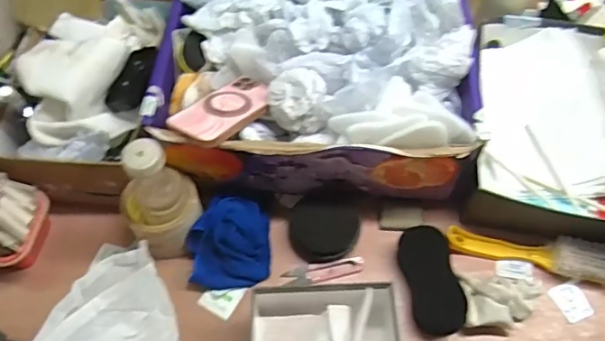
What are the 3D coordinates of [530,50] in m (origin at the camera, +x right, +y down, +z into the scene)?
(0.339, -0.179, 0.779)

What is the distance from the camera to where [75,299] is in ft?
1.682

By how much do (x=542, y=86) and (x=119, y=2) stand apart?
0.619 metres

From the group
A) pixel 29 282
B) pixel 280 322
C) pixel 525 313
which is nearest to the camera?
pixel 280 322

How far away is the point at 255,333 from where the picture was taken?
569 mm

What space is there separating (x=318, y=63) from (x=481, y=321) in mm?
364

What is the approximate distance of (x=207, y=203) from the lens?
2.281ft

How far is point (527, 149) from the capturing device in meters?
0.743

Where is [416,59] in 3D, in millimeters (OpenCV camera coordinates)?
(135, -132, 624)

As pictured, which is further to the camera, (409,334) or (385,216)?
(385,216)

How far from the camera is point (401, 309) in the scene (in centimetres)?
65.9

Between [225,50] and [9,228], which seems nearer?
[9,228]

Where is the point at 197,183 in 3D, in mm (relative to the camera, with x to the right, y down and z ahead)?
(-135, 17, 682)

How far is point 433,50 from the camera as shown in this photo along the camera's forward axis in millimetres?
630

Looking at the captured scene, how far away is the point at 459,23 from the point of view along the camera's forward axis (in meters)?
0.643

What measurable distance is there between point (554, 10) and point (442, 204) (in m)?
0.403

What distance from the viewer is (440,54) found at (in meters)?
0.629

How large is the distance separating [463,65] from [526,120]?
18.3 centimetres

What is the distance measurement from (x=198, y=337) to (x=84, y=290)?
0.560 ft

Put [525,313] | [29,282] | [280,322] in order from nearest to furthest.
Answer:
[280,322]
[525,313]
[29,282]

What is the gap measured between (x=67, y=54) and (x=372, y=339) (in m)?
0.508

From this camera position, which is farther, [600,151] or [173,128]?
[600,151]

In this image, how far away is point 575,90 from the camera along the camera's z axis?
731 millimetres
